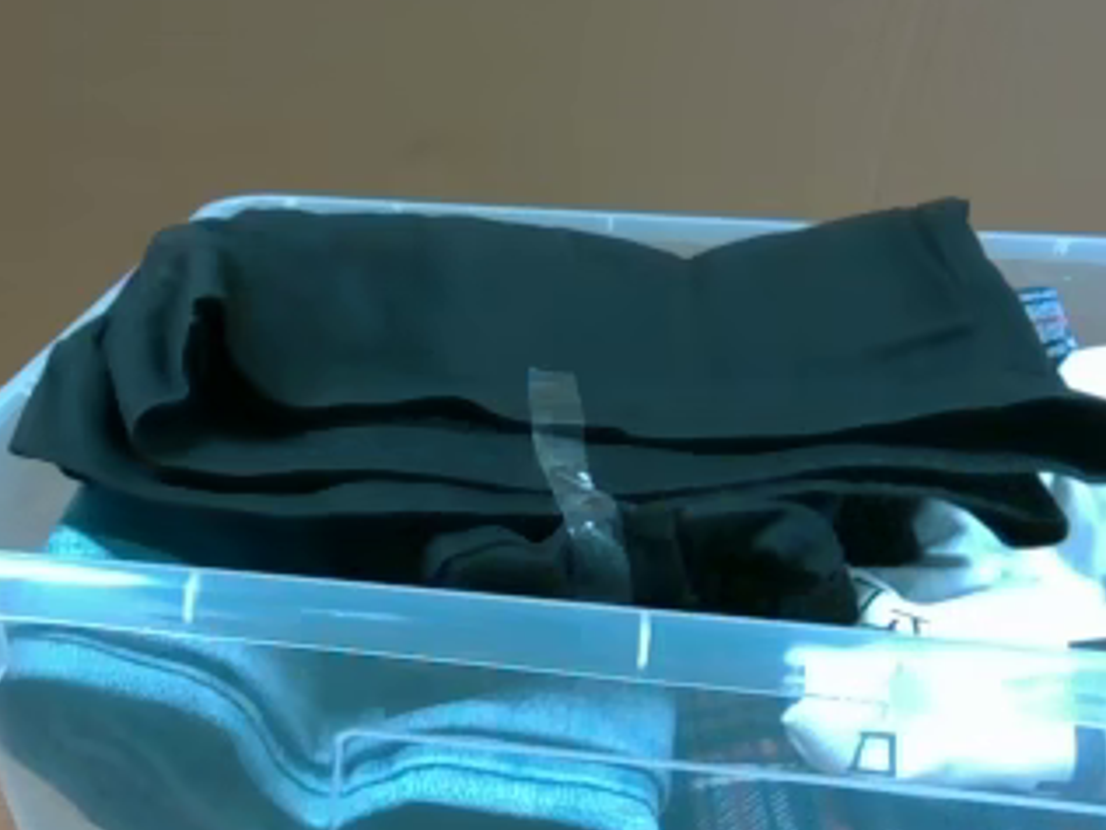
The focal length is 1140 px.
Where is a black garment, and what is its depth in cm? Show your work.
Pixel: (810, 365)
Edges: (51, 362), (1052, 373)
Span in the image = sqrt((1052 - 51)**2 + (373 - 362)**2) = 1001 px
True span ~ 23.8 cm
Distance from the camera = focal length * true span / span in the image = 1140 * 23.8 / 1001 = 27.1 cm
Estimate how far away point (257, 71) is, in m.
0.530
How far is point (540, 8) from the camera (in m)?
0.520
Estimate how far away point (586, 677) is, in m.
0.210
